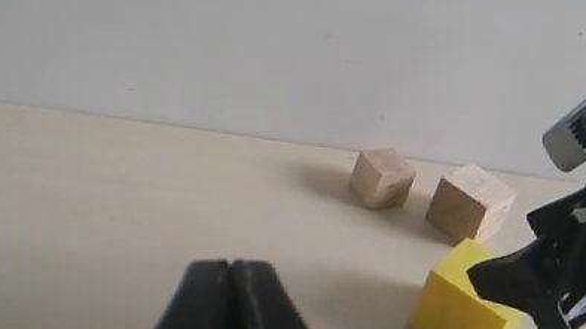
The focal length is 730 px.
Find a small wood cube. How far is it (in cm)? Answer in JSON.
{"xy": [382, 179], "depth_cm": 66.2}
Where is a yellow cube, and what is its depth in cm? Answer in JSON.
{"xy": [467, 325], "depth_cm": 52.1}
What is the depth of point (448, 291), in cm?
52.4
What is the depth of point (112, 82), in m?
0.710
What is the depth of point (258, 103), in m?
0.728
